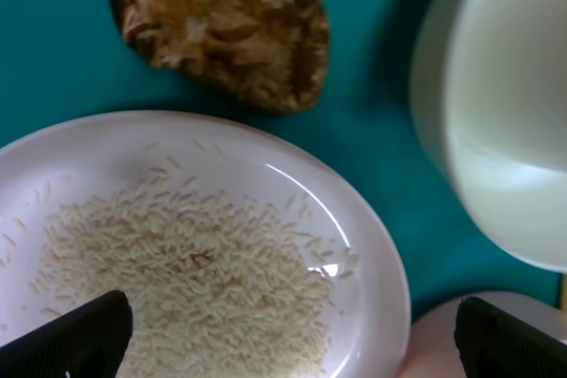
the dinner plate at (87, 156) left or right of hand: Left.
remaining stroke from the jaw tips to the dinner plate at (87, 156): 4 cm.
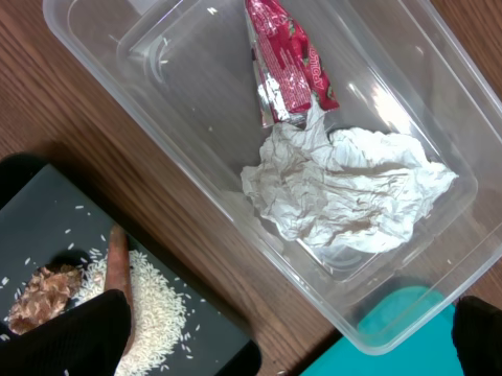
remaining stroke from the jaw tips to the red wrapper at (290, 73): 21 cm.
